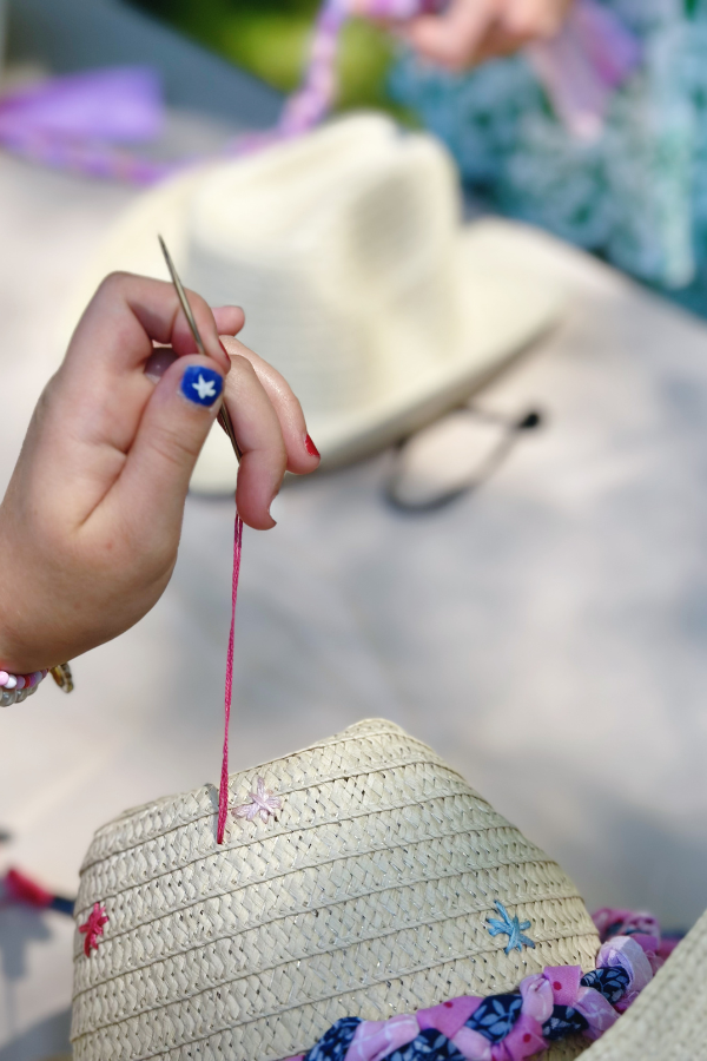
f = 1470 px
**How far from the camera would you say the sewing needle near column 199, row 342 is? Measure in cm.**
about 39.8 cm

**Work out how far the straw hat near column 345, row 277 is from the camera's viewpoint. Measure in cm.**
about 86.2 cm

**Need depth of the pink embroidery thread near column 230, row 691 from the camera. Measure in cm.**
about 45.2 cm

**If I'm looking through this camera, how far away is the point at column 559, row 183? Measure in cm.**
about 112.1 cm

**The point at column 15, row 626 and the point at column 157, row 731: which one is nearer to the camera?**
the point at column 15, row 626

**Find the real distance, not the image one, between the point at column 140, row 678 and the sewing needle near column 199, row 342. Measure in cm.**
about 43.3 cm

